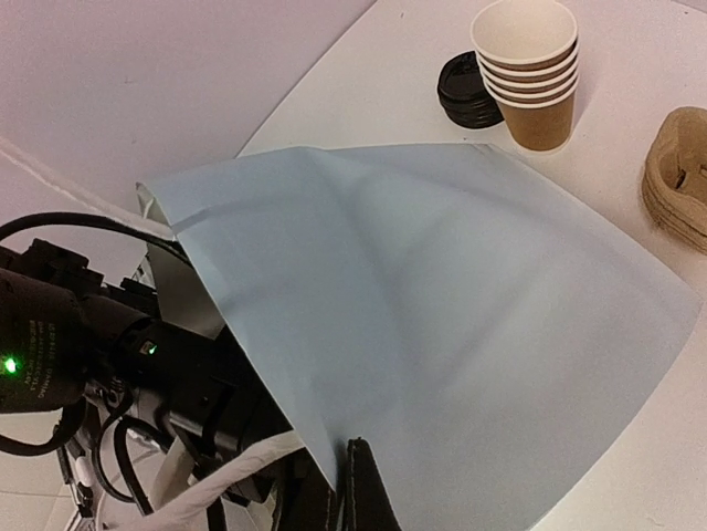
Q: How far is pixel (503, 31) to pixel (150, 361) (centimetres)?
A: The real-world distance between pixel (503, 31) and pixel (150, 361) is approximately 34.6 centimetres.
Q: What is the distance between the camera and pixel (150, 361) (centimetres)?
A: The distance between the lens and pixel (150, 361) is 14.4 centimetres.
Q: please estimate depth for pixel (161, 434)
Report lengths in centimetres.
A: Pixel (161, 434) is at a depth of 14.4 centimetres.
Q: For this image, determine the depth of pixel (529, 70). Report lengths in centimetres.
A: Pixel (529, 70) sits 23.1 centimetres from the camera.
